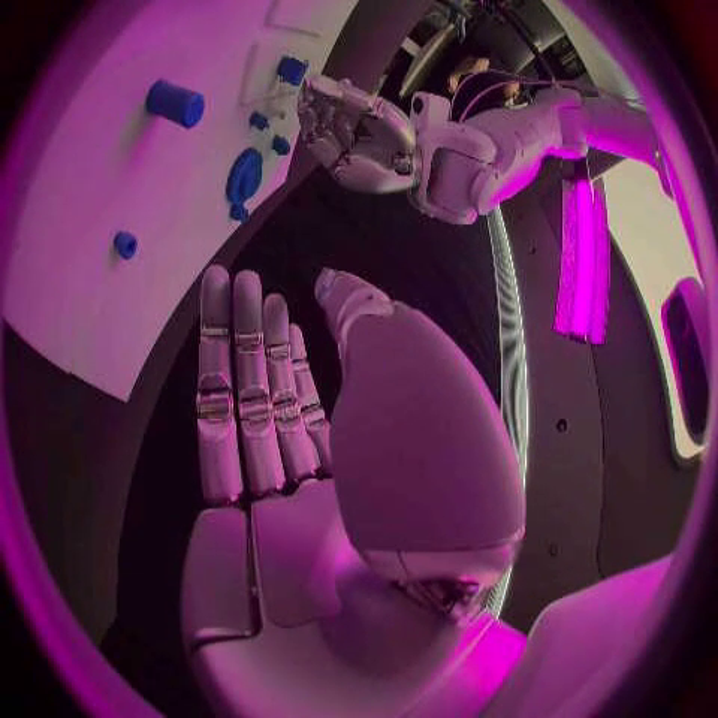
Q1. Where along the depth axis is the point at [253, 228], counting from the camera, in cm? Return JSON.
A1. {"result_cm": 33.5}

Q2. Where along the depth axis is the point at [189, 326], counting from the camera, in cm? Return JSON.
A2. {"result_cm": 25.4}

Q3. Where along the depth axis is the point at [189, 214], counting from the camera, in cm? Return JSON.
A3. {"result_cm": 14.1}

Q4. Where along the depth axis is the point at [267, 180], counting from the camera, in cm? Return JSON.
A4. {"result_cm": 26.4}

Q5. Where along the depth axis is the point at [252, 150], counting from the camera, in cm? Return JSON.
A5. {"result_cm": 17.1}

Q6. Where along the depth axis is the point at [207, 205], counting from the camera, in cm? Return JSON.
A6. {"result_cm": 16.2}

